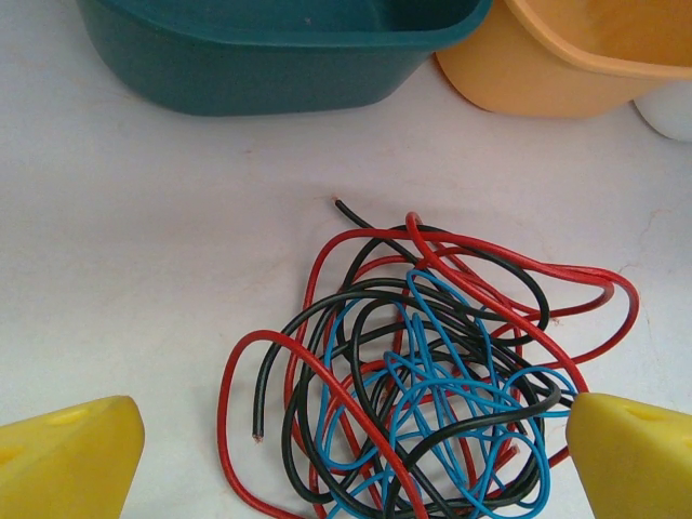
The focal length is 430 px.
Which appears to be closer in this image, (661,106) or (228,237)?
(228,237)

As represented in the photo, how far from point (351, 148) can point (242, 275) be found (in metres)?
0.081

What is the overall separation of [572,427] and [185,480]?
0.409 feet

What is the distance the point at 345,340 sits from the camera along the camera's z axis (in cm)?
17.8

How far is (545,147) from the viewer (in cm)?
25.7

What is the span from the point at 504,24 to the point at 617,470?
17.8cm

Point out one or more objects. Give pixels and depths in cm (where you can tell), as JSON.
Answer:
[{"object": "teal bin", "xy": [270, 65], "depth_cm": 14.1}, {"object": "cables", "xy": [433, 357]}, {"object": "counter", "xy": [141, 270], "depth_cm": 15.6}]

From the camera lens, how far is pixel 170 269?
0.526 ft

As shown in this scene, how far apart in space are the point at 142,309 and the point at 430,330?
4.61 inches

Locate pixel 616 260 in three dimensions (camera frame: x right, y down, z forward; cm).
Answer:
(16.5, 0.1, 25.8)

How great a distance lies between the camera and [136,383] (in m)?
0.147

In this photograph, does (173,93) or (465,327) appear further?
(465,327)

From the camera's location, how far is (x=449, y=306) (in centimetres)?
17.9

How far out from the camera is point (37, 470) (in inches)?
2.57

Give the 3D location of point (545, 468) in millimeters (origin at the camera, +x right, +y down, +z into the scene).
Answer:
(73, 77, 154)

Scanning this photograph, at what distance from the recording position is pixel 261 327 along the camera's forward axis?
0.551 feet

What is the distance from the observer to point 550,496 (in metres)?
0.200

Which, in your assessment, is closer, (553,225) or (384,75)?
(384,75)
